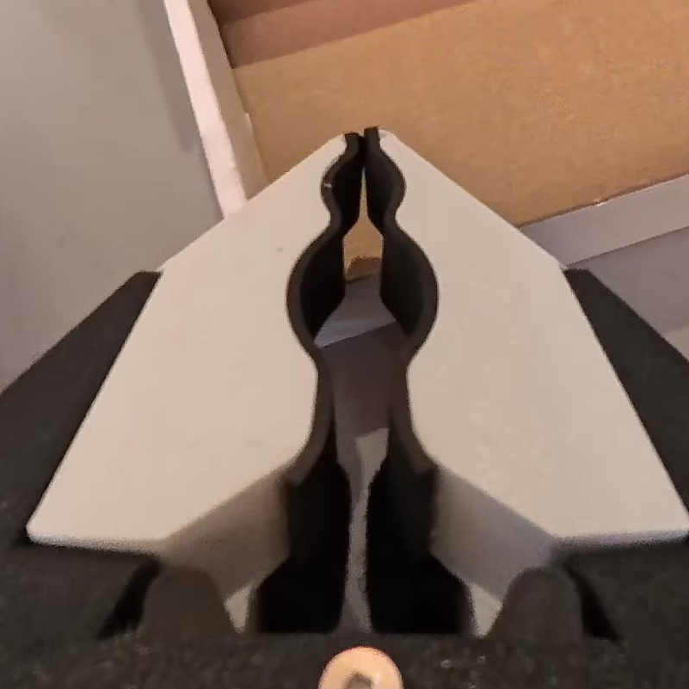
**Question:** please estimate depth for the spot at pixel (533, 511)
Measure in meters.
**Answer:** Roughly 0.070 meters

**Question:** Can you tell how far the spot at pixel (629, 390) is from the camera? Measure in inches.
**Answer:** Roughly 3.2 inches

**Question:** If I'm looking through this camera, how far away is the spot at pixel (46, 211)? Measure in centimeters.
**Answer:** Roughly 19.1 centimeters

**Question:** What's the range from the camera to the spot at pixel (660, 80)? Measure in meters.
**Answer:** Roughly 0.179 meters

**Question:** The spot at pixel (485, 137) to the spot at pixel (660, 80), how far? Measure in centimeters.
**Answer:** Roughly 5.2 centimeters

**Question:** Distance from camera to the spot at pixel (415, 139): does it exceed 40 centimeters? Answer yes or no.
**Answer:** No

